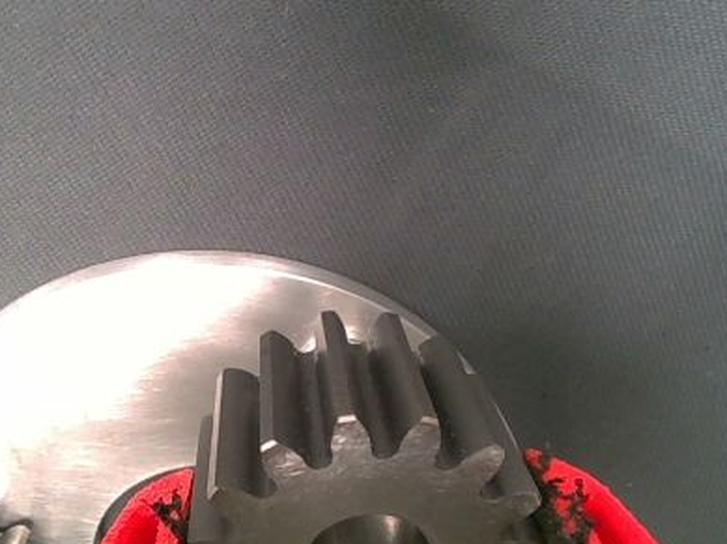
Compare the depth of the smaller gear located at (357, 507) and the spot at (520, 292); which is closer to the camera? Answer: the smaller gear located at (357, 507)
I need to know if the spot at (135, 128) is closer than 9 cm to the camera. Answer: no
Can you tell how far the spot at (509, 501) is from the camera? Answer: 8.0 cm
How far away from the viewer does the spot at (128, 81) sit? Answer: 11.9 cm
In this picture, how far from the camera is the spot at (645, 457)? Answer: 16.4 cm
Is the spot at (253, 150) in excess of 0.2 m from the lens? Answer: no
